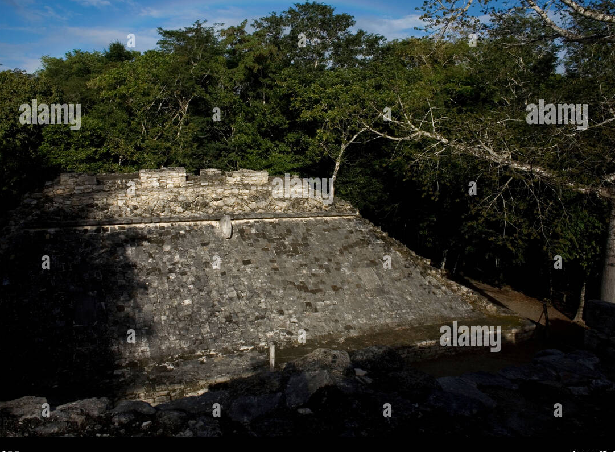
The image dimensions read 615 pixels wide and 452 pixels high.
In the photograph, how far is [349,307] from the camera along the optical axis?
43.9 feet

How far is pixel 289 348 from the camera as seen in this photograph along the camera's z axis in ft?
38.2

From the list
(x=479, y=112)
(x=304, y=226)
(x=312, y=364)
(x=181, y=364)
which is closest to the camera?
(x=312, y=364)

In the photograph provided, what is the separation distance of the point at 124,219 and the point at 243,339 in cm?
514

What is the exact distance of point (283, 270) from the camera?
44.6 feet

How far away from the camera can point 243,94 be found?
1396 inches

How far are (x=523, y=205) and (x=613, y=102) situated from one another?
3611mm

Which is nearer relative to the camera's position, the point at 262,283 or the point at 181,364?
the point at 181,364

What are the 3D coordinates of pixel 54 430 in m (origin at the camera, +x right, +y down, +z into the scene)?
(-1.95, 1.57, 3.51)

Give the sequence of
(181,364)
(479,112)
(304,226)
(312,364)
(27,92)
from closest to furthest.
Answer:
(312,364)
(181,364)
(304,226)
(479,112)
(27,92)

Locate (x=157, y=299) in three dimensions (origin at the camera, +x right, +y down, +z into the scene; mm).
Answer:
(-3858, 1895, 11655)

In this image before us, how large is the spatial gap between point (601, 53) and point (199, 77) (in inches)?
1154

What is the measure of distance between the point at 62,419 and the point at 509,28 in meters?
13.5

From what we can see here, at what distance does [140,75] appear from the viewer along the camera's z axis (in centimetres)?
3200

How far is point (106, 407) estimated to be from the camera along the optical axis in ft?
12.9

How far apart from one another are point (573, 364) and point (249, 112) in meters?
30.2

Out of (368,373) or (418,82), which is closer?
(368,373)

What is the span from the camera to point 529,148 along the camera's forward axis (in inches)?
448

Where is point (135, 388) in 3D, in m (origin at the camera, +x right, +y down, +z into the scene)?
(-3.57, 3.36, 9.43)

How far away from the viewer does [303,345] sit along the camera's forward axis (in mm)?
11833

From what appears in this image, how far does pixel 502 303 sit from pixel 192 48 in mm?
33121

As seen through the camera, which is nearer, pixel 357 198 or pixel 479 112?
pixel 479 112

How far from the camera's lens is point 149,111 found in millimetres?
32442
